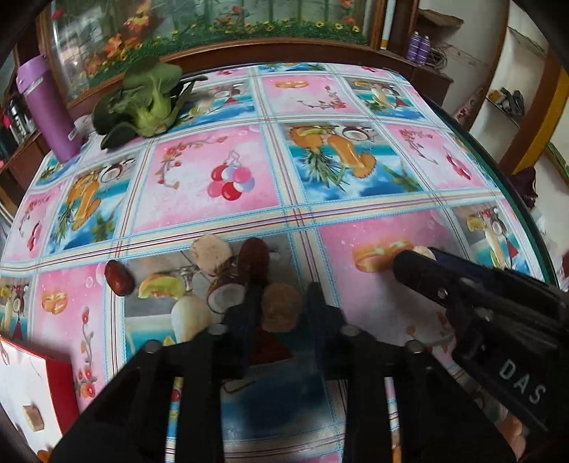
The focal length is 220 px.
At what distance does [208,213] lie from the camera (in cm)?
15.7

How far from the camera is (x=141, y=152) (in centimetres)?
20.3

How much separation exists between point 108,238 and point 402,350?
0.699 feet

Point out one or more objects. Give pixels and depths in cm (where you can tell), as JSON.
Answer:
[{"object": "small cube", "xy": [34, 417]}, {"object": "bok choy", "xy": [149, 103], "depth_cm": 18.1}, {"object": "dark red date", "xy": [254, 255], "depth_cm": 12.6}, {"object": "purple bottle", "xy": [46, 110]}, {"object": "red tray", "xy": [59, 381]}]

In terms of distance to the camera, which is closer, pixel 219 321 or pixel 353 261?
pixel 219 321

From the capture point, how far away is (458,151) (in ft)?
0.769

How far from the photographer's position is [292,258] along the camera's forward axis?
139 millimetres

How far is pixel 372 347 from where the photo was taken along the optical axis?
6.6 centimetres

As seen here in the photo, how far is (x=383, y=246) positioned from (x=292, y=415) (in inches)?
4.94

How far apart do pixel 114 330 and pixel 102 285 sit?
3.8cm

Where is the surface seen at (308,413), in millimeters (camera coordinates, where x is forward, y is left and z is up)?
(90, -14, -98)

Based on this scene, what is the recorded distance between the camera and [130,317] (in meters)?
0.113

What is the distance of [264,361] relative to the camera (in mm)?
106

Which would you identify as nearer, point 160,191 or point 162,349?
point 162,349

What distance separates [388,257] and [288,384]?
10.5cm

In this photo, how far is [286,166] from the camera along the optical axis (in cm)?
18.5

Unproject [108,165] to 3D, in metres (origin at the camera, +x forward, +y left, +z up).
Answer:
(0.196, 0.213, 0.086)

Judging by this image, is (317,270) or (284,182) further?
(284,182)
